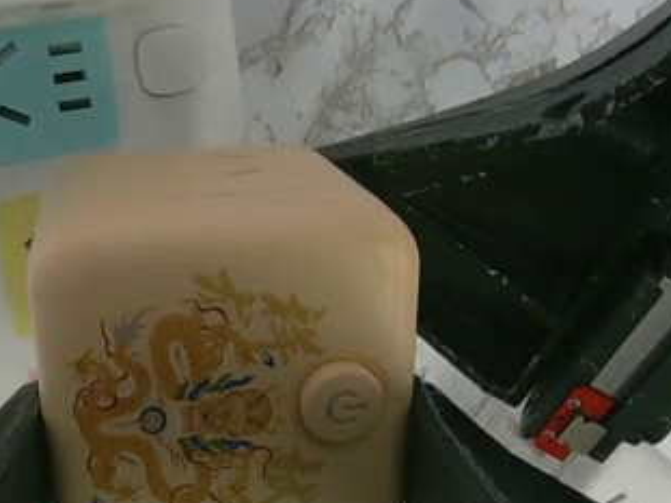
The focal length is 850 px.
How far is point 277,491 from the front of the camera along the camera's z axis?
0.125 m

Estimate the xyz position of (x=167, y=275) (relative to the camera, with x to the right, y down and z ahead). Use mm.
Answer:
(-23, 3, 113)

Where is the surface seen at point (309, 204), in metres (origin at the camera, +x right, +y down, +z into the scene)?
(-0.004, -0.007, 0.124)

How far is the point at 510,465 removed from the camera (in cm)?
10.4

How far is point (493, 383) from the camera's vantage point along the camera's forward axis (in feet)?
0.626

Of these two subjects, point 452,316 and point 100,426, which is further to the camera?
point 452,316

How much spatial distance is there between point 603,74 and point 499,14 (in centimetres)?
11.5

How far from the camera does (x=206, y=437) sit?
0.120 metres

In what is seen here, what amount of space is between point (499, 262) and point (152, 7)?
9.8cm

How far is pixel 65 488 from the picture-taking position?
0.117 meters

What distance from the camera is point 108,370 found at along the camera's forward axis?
114 millimetres

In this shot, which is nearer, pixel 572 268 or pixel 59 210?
pixel 59 210

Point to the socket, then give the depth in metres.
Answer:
(76, 98), 0.192 metres

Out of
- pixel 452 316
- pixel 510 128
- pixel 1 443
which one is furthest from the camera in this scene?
pixel 452 316

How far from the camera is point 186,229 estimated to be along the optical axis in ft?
0.377

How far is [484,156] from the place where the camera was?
0.593ft

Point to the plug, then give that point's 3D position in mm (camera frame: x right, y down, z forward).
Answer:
(225, 348), at (-16, 14, 118)

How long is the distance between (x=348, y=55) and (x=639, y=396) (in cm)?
13.4
